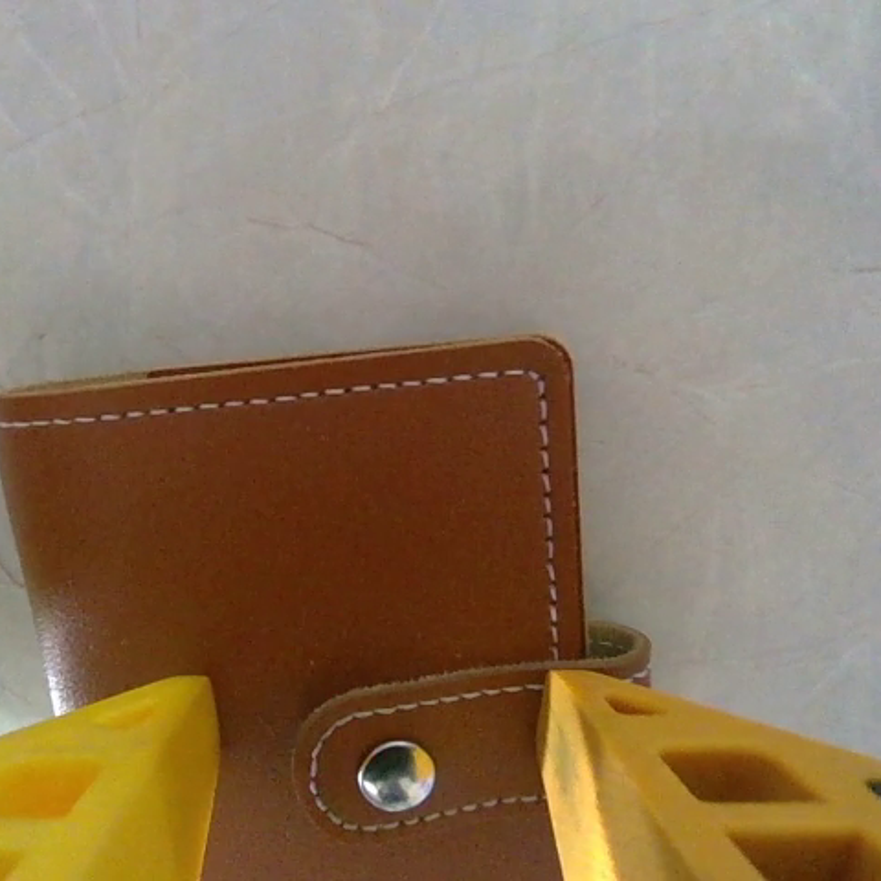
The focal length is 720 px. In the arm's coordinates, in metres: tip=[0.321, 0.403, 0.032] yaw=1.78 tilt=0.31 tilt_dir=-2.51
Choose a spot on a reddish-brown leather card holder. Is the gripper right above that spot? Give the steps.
Reddish-brown leather card holder: at (338, 536)
Where the gripper would land: (375, 714)
Offset right in the image ≈ -0.005 m
Offset up in the image ≈ 0.023 m
Image right, in the arm's axes = (cos(yaw), sin(yaw)) = (cos(1.78), sin(1.78)) = (-0.208, 0.978)
Image up, in the arm's axes = (-sin(yaw), cos(yaw)) = (-0.978, -0.208)
Move = offset right × image right + offset up × image up = -0.005 × (-0.208, 0.978) + 0.023 × (-0.978, -0.208) = (-0.021, -0.010) m
Target = tip + move = (0.321, 0.403) + (-0.021, -0.010) = (0.300, 0.393) m
Length of the move = √((-0.021)² + (-0.010)²) = 0.023 m
Lined up (within 0.02 m)? 0.023 ≥ 0.02, so no
